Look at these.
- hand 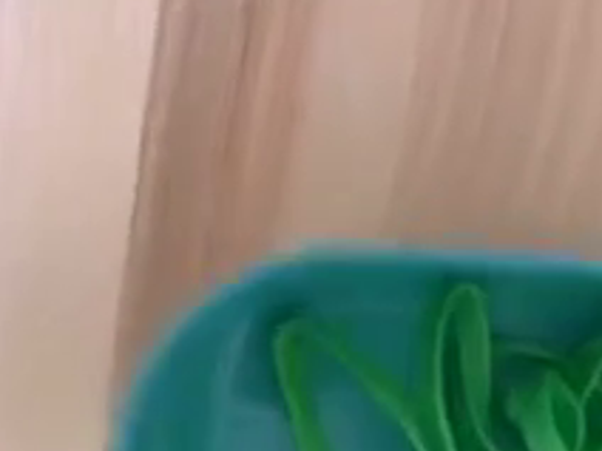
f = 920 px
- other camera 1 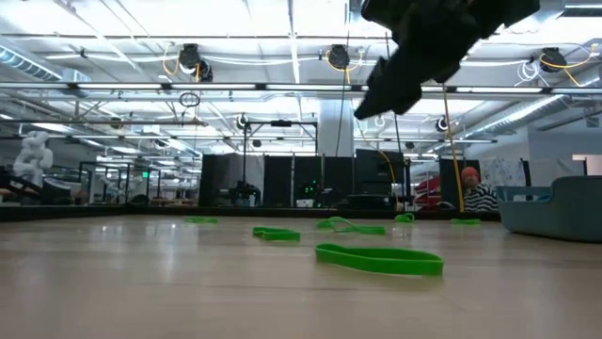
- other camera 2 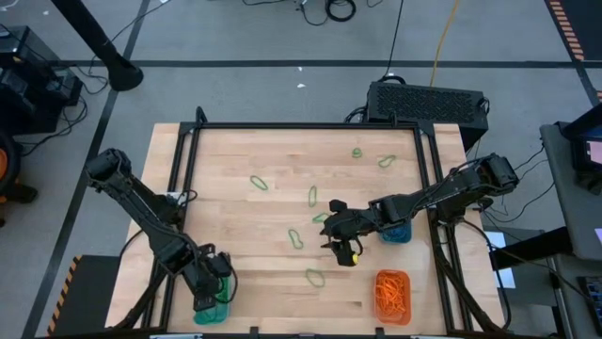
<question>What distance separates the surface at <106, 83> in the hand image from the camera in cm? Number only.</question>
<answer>17.6</answer>
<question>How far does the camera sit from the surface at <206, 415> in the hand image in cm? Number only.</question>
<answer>17.8</answer>
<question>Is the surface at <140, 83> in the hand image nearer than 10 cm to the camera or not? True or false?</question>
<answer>false</answer>
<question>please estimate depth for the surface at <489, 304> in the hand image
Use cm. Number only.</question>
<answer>17.8</answer>
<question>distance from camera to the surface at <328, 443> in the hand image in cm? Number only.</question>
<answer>18.3</answer>
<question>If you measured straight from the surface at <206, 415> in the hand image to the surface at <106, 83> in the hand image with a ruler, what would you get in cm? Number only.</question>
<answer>6.2</answer>
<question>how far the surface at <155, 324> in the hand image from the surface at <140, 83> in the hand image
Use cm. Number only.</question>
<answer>4.3</answer>
